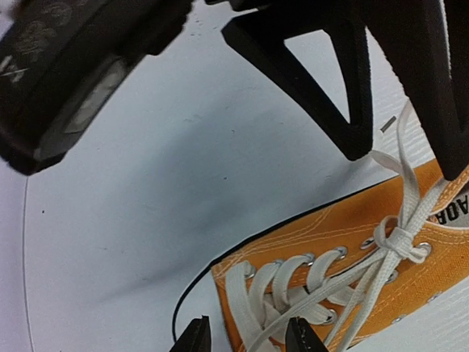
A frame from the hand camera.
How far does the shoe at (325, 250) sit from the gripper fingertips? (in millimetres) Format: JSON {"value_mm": 53}
